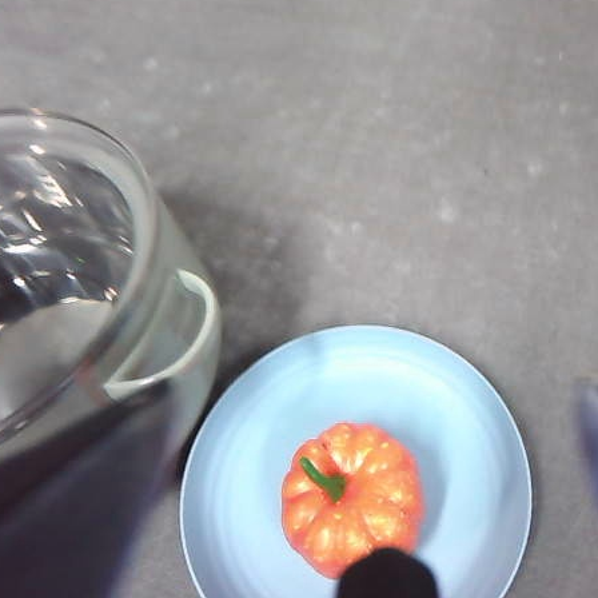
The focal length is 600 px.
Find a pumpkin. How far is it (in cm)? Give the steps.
Location: (354, 494)
Edges: (281, 521), (417, 470)
Apparent size = √((417 - 281)² + (521 - 470)²) = 145 px
True size ≈ 7.5 cm
Distance from the camera = focal length · true size / apparent size = 600 · 7.5 / 145 = 31.0 cm
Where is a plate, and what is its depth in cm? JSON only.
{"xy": [475, 425], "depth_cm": 37.7}
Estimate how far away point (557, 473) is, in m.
0.36
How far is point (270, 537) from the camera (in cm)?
35.2
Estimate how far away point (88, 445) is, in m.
0.09
